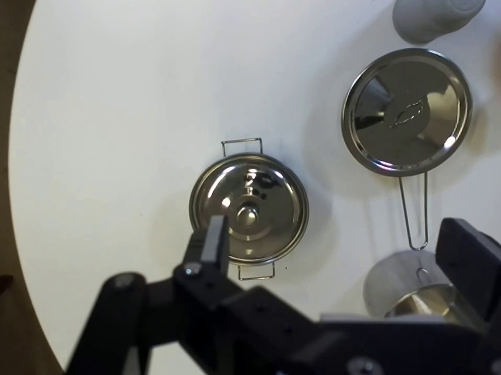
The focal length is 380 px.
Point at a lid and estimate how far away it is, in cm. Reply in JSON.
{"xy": [406, 107], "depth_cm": 29.5}
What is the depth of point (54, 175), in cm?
35.6
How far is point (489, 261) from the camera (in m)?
0.128
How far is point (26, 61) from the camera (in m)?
0.332
